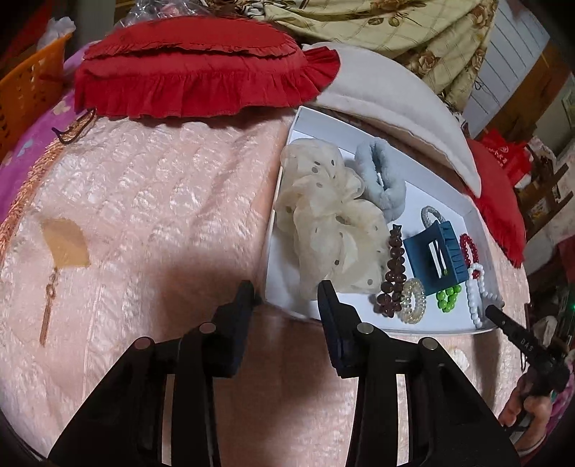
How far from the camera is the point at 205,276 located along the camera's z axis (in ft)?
0.432

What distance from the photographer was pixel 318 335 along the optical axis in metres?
0.136

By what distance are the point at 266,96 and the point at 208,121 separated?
0.220 feet

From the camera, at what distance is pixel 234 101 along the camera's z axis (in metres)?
0.178

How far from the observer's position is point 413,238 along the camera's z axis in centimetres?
19.1

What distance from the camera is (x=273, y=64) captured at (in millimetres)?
190

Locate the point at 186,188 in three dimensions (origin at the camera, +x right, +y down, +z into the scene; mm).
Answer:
(-77, -36, 159)

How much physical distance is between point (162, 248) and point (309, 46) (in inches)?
21.03

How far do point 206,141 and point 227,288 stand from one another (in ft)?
0.461

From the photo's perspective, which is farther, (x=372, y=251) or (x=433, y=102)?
(x=433, y=102)

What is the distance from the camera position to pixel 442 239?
160mm

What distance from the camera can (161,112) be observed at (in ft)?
0.531

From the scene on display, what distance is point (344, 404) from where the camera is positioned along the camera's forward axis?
0.384ft

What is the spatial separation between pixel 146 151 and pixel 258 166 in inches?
4.22

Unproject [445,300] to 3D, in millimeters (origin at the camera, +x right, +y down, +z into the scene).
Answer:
(171, 69, 182)

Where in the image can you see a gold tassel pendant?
(50, 287)

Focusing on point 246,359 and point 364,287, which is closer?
point 246,359

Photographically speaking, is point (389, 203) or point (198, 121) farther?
point (198, 121)
